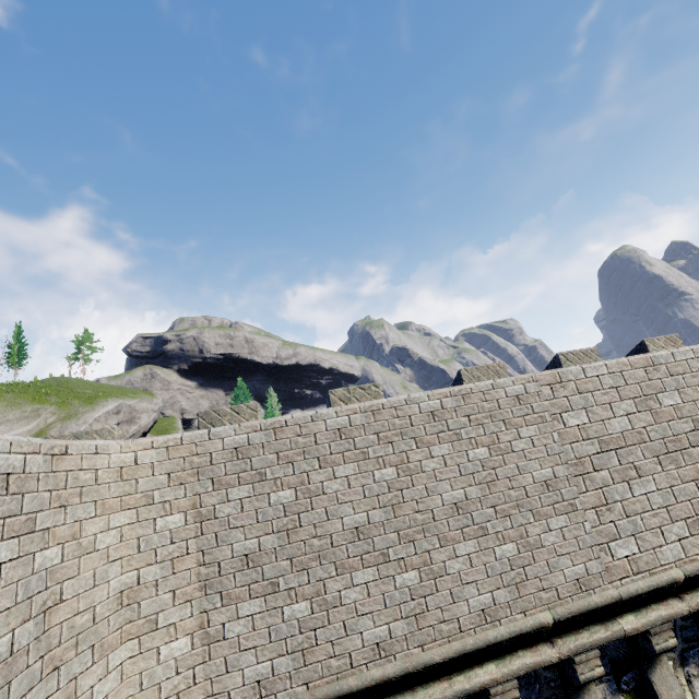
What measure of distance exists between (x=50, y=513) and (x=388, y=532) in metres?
2.91

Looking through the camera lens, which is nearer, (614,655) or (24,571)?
(24,571)

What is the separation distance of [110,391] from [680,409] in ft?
174

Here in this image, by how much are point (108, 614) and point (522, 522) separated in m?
4.04

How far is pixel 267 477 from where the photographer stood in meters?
3.66

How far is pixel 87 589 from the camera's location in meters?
2.70

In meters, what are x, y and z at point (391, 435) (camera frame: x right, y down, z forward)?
(0.48, 0.98, 4.00)

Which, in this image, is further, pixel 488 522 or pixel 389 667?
pixel 488 522

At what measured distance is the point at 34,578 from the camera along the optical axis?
7.55 feet

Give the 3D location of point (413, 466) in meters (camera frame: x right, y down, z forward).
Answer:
(0.72, 1.32, 3.93)

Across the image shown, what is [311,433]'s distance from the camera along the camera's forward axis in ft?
12.7

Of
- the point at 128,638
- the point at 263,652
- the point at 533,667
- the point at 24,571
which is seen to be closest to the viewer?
the point at 24,571

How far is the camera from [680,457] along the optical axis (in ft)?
14.7

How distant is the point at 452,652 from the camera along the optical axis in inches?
133

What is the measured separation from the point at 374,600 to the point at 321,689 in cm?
83

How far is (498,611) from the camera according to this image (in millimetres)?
3605

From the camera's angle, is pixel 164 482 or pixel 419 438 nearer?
pixel 164 482

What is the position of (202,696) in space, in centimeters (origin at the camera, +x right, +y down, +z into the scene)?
(-128, 301, 304)

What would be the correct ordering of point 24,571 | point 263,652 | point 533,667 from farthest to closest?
point 533,667 > point 263,652 > point 24,571

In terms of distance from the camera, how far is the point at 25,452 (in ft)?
7.80

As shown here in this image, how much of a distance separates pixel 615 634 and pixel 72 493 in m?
5.52

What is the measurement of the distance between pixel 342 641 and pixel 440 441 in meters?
2.17

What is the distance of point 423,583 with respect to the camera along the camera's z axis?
358 centimetres
